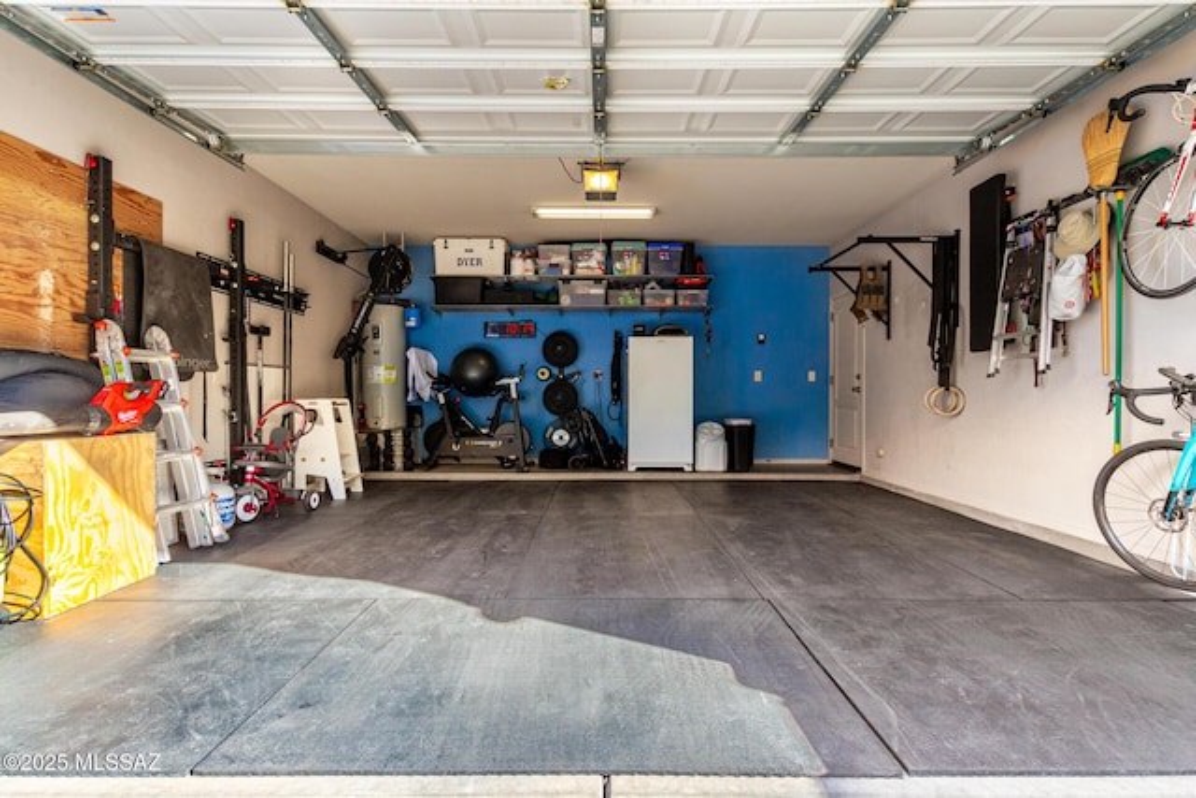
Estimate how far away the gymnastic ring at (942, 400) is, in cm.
452.9
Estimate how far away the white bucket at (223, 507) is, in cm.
366.4
